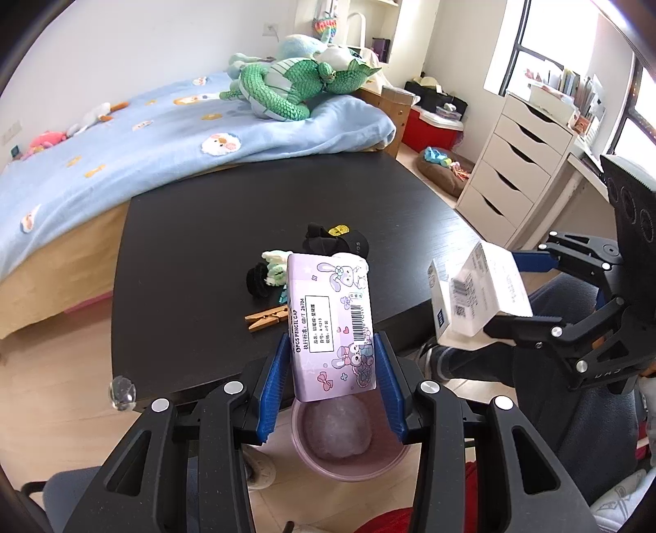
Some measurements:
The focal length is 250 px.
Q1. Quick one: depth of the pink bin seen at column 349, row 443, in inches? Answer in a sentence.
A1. The pink bin seen at column 349, row 443 appears at a camera distance of 18.4 inches.

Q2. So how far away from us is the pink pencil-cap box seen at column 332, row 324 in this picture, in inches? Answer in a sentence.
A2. The depth of the pink pencil-cap box seen at column 332, row 324 is 4.2 inches.

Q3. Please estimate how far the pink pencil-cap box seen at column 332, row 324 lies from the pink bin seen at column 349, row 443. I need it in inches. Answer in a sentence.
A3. Taking depth into account, the pink pencil-cap box seen at column 332, row 324 and the pink bin seen at column 349, row 443 are 19.6 inches apart.

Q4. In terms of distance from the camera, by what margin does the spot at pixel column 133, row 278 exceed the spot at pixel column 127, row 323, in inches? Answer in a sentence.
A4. The depth of the spot at pixel column 133, row 278 exceeds that of the spot at pixel column 127, row 323 by 1.5 inches.

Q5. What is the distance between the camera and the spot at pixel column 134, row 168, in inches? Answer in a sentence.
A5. The distance between the lens and the spot at pixel column 134, row 168 is 14.1 inches.

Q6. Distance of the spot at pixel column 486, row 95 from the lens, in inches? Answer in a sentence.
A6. The picture puts the spot at pixel column 486, row 95 at a depth of 43.6 inches.

